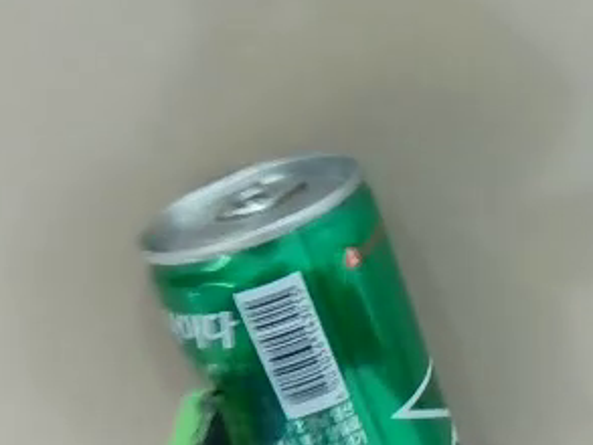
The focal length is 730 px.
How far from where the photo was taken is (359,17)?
0.174 m

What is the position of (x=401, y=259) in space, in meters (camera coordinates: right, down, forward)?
(0.028, 0.010, 0.192)

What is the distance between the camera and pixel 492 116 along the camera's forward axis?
0.597 feet

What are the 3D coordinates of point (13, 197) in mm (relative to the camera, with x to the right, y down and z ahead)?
(-75, -6, 183)

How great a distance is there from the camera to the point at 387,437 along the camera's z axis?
0.150m

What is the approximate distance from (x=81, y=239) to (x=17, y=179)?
2.3cm

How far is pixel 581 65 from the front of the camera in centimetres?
17.9

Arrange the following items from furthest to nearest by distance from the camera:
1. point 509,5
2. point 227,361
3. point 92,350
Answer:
point 92,350 → point 509,5 → point 227,361

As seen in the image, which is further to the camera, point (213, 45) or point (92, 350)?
point (92, 350)

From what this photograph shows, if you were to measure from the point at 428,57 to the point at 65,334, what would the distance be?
0.400 feet

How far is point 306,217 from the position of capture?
140 millimetres

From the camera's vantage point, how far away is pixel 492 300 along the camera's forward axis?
19.7 cm

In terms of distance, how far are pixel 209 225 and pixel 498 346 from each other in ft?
0.315

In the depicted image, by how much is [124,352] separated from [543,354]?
119 mm

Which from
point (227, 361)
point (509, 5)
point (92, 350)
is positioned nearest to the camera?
point (227, 361)

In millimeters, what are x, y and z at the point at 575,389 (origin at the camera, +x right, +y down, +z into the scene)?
(83, 52, 206)

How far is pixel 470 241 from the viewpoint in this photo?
191mm

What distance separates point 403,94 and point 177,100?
5.7 centimetres

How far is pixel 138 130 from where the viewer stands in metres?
0.180

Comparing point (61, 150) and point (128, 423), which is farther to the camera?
point (128, 423)

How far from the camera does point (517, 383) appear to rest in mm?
205

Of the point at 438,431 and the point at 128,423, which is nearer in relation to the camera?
the point at 438,431

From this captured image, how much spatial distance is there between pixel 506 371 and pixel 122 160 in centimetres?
12.2
